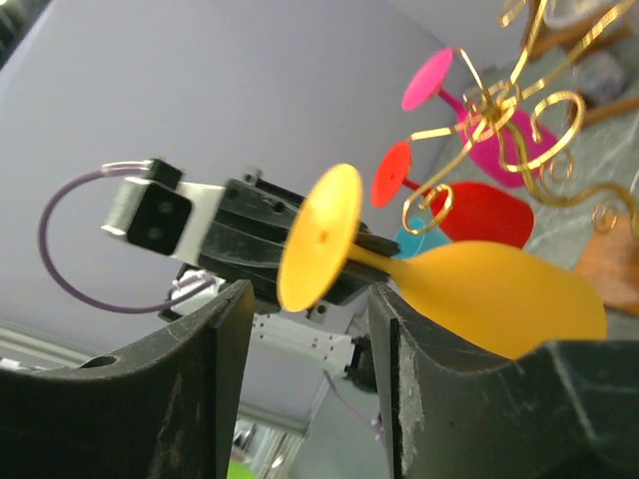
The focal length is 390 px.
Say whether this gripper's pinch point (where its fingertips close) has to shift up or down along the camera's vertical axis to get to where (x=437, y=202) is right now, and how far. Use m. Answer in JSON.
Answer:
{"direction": "up", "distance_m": 0.055}

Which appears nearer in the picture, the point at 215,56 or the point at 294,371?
the point at 215,56

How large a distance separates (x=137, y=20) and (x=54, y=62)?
0.578 feet

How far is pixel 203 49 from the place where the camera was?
82.0 cm

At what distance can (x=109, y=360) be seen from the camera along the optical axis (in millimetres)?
73

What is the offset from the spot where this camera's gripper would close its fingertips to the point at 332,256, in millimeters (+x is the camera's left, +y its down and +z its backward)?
(-6, -8, -16)

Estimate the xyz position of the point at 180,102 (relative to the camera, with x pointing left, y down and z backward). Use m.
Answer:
(0.306, -0.280, -0.813)

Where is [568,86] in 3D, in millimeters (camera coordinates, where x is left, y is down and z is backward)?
(-450, -280, -722)

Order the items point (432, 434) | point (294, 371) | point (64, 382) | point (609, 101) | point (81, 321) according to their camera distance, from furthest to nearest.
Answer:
point (294, 371) > point (81, 321) > point (609, 101) > point (432, 434) > point (64, 382)

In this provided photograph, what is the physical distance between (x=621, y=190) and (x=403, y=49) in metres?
0.73

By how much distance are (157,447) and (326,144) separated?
35.42 inches

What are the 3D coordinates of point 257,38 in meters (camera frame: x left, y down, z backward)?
(0.153, -0.434, -0.854)

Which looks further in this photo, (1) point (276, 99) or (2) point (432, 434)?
(1) point (276, 99)

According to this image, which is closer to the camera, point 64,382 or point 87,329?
point 64,382

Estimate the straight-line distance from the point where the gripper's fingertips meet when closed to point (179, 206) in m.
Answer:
0.15

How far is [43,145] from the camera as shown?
0.74m

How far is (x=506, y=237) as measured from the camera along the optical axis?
1.385 ft

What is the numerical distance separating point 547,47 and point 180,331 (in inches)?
26.66

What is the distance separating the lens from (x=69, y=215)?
2.534ft

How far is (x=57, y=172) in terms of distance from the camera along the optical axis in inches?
29.65

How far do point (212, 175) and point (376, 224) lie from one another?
41.0 cm

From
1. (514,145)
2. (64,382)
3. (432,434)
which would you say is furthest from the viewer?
(514,145)

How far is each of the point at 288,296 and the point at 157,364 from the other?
4.74 inches

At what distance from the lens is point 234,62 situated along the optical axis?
0.84 meters

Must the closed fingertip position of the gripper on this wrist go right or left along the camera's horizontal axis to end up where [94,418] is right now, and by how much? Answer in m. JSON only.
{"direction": "left", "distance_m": 0.026}

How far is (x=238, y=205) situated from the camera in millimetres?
249

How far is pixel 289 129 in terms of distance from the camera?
893mm
